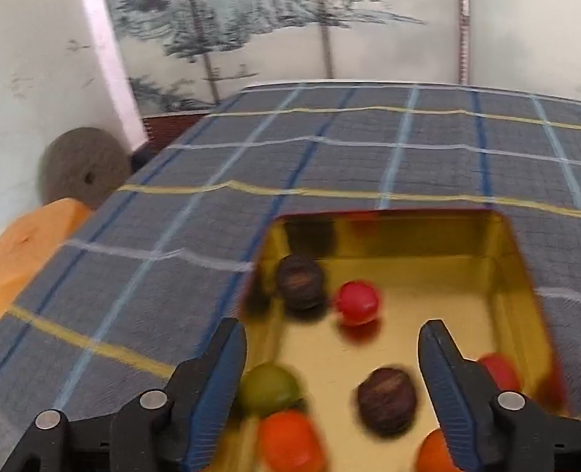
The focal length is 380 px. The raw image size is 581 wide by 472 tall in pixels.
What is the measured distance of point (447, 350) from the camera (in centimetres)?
8.9

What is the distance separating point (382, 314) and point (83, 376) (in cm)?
24.2

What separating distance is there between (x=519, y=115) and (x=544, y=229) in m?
0.268

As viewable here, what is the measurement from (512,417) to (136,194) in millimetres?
474

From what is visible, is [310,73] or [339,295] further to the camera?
[310,73]

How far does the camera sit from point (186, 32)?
50.60 inches

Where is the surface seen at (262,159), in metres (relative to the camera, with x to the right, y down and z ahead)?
(-0.036, -0.095, 0.463)

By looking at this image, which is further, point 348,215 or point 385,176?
point 385,176

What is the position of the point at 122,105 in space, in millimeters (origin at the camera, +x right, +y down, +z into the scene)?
(-835, -626, 1633)

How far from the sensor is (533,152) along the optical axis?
380 mm

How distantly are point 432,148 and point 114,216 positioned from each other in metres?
0.395

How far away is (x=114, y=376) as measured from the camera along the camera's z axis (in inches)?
10.06

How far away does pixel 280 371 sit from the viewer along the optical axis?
20.3 cm

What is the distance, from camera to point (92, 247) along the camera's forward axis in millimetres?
389

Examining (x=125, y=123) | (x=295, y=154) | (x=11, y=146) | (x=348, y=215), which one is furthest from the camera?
(x=125, y=123)

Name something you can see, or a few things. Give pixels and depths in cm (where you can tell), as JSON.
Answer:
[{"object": "red fruit", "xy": [501, 368]}, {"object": "grey disc", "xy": [81, 171], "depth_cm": 142.9}, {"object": "gold tin", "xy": [521, 266], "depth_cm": 20.6}]

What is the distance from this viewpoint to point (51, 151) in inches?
51.56

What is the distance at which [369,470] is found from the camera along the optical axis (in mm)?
178
